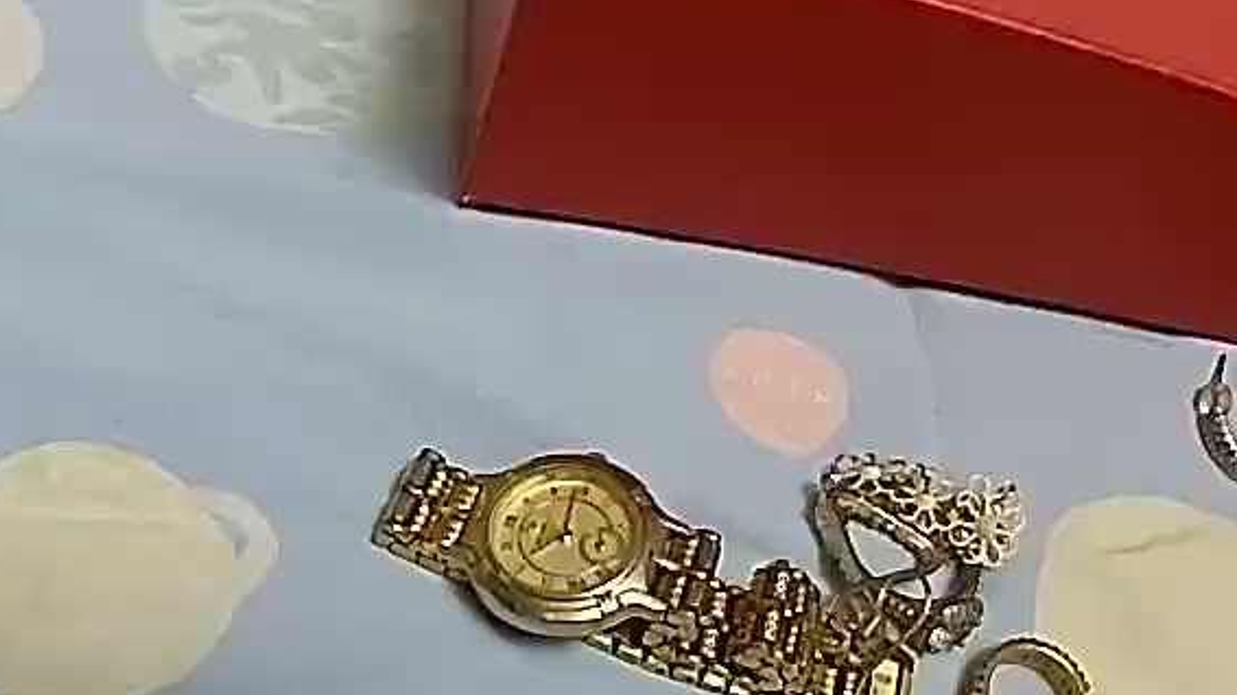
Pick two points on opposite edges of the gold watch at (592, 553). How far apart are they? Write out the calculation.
Physical size: about 6.5 cm
Edge pixels: (394, 488), (906, 656)
Size in the image = sqrt((906 - 394)^2 + (656 - 488)^2) = 539 px
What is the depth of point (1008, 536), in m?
0.167
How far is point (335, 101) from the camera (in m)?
0.188
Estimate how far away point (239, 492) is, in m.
0.152
